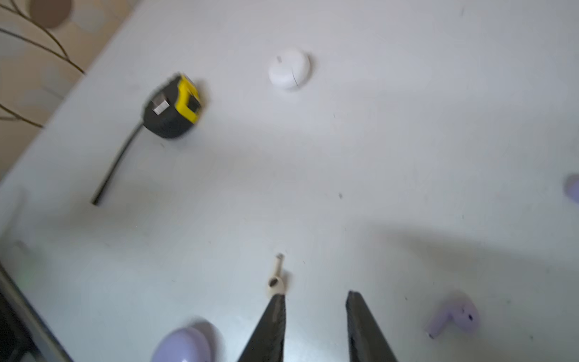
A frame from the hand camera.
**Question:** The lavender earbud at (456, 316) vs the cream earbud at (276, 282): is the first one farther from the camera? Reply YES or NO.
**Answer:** NO

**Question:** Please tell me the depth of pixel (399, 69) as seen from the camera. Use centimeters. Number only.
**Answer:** 22.5

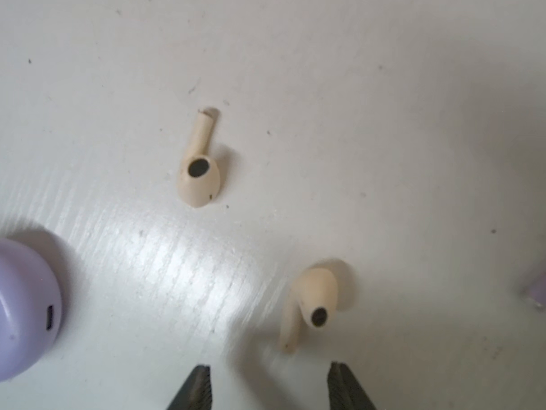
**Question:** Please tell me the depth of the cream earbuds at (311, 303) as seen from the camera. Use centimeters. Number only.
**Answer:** 9.7

